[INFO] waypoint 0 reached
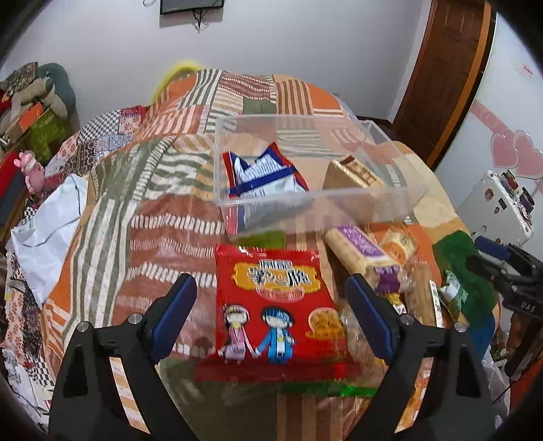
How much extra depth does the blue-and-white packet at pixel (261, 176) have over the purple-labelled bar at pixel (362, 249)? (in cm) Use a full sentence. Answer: The distance from the camera to the blue-and-white packet at pixel (261, 176) minus the distance to the purple-labelled bar at pixel (362, 249) comes out to 3.9 centimeters.
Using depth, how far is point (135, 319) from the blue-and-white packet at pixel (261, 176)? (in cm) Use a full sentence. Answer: The segment joining point (135, 319) and the blue-and-white packet at pixel (261, 176) has a length of 17.9 centimeters.
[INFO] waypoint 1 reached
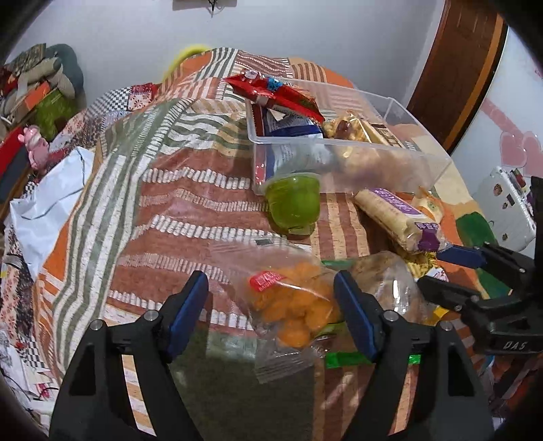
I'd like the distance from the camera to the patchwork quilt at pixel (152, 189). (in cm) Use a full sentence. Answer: The patchwork quilt at pixel (152, 189) lies at roughly 20.5 centimeters from the camera.
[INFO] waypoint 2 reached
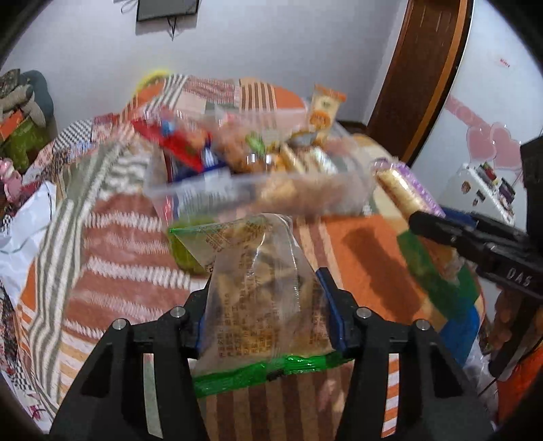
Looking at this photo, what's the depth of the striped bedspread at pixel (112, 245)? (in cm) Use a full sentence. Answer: The distance from the camera to the striped bedspread at pixel (112, 245) is 18.5 centimeters.
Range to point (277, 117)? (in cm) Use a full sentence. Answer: Measured from the camera, point (277, 117) is 29.3 centimeters away.
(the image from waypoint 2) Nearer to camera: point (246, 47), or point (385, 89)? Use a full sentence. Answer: For point (246, 47) versus point (385, 89), closer to the camera is point (246, 47).
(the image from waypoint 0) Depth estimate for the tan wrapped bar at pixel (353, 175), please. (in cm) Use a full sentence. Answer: The estimated depth of the tan wrapped bar at pixel (353, 175) from the camera is 23.1 centimeters.
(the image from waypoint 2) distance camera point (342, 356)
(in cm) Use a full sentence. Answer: Point (342, 356) is at a depth of 6.4 centimeters.
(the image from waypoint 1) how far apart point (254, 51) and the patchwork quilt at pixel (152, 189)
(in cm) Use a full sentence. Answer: Going straight from point (254, 51) to the patchwork quilt at pixel (152, 189) covers 148.0 centimeters.
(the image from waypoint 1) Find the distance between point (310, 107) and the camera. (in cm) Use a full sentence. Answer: The estimated depth of point (310, 107) from the camera is 16.6 centimeters.
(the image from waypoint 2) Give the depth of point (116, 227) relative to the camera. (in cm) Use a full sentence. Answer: Seen from the camera, point (116, 227) lies at a depth of 20.0 centimeters.
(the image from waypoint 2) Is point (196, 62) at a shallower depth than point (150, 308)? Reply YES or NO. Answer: NO
